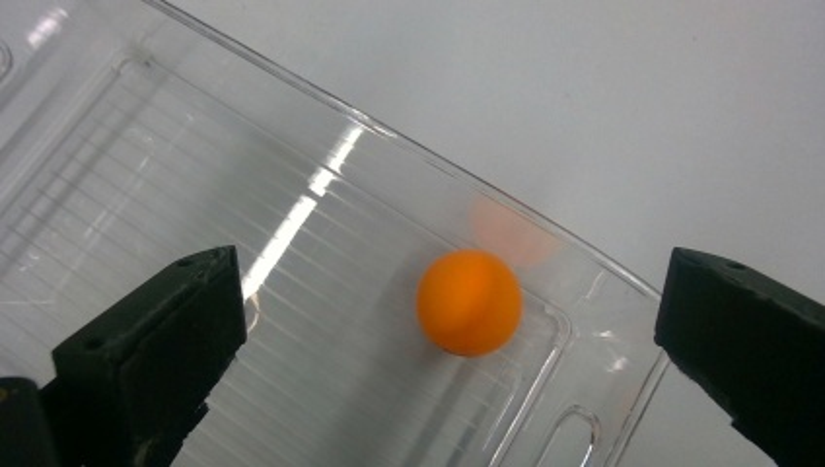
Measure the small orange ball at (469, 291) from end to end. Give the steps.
Real size ~ 3.9 cm
Edges: (469, 250), (469, 357)
Size in pixels = 357 - 250 = 107 px
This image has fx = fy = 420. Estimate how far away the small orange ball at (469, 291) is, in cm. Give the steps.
Depth = focal length * real size / size in pixels = 420 * 3.9 / 107 = 15.3 cm
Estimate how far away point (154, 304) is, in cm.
6.4
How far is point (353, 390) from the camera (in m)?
0.18
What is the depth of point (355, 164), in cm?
20.5
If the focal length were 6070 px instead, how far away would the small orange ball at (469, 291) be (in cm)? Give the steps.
Depth = focal length * real size / size in pixels = 6070 * 3.9 / 107 = 221.2 cm
